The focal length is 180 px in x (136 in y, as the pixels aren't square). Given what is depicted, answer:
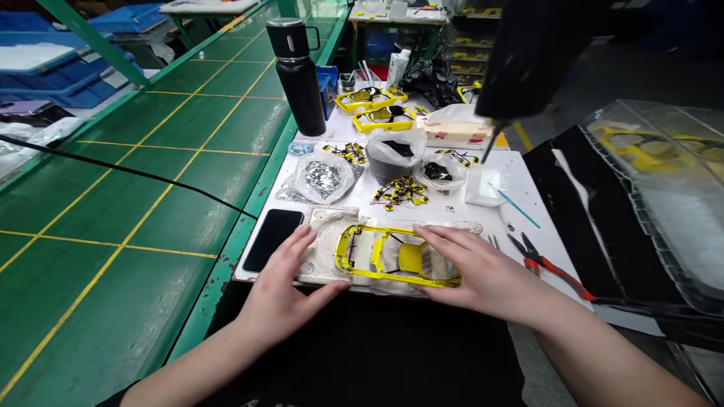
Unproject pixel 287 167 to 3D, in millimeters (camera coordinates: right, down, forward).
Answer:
(-185, -119, 445)

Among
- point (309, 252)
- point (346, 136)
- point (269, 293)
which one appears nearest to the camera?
point (269, 293)

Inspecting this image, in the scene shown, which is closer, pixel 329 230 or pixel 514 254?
pixel 329 230

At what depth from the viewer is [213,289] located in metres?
0.311

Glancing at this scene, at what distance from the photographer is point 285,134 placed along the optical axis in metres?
0.530

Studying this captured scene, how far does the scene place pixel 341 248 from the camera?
0.897 feet

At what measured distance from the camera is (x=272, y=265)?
22.5cm

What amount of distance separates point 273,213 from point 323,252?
162mm

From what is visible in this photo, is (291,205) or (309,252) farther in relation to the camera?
(291,205)

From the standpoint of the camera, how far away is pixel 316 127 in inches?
19.80

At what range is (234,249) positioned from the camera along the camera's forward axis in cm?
34.6

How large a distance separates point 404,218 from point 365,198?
9.8 centimetres

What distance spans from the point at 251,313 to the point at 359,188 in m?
0.332

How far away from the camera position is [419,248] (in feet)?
1.074

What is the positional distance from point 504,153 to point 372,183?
1.231 feet

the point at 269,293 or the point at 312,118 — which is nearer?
the point at 269,293

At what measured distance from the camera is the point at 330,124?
0.566 meters

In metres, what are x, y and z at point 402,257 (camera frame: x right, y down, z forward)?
(0.068, 0.121, 0.316)

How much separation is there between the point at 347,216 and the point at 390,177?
0.168 meters

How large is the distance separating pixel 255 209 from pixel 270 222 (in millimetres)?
67

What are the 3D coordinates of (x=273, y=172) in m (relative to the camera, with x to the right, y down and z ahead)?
(-0.223, -0.105, 0.447)

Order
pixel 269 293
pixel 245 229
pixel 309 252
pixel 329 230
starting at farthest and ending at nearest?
pixel 245 229, pixel 329 230, pixel 309 252, pixel 269 293

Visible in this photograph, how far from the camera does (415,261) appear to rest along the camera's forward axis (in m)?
0.314
